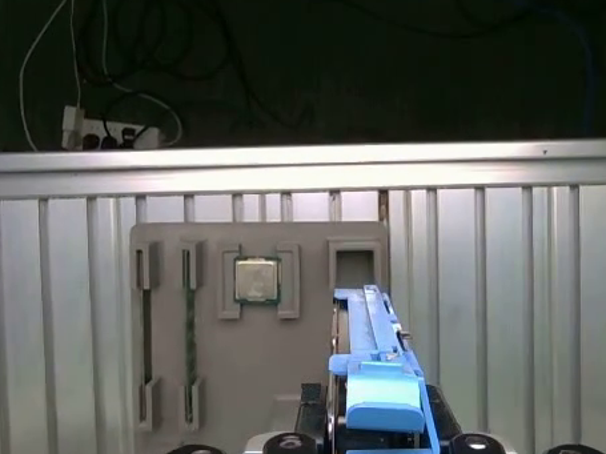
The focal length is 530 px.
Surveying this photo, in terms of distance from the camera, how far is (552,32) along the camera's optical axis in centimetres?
121.6

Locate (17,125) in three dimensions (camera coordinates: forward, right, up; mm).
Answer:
(1286, -674, 241)

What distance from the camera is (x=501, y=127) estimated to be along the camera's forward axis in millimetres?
1238

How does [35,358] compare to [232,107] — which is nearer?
[35,358]

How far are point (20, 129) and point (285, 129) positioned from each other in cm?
62.9

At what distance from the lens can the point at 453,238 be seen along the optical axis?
0.427 metres

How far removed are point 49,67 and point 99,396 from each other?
1.063 metres

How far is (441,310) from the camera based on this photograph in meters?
0.431

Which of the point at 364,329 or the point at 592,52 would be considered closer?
the point at 364,329

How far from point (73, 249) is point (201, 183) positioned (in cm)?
11.8

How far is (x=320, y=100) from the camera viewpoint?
1.244 meters

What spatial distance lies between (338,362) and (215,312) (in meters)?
0.289

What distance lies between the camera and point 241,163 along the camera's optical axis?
43.3 centimetres

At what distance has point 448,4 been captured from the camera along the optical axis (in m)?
1.219

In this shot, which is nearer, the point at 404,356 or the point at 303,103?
the point at 404,356

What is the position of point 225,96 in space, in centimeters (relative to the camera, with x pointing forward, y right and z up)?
(125.2, -18.1, 31.0)

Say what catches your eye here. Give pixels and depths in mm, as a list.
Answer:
- ribbed metal table [557,316]: 426 mm
- square chip [255,281]: 418 mm
- grey fixture plate [169,326]: 434 mm
- blue carrier [382,401]: 128 mm
- disk [372,336]: 179 mm

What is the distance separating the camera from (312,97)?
4.081ft
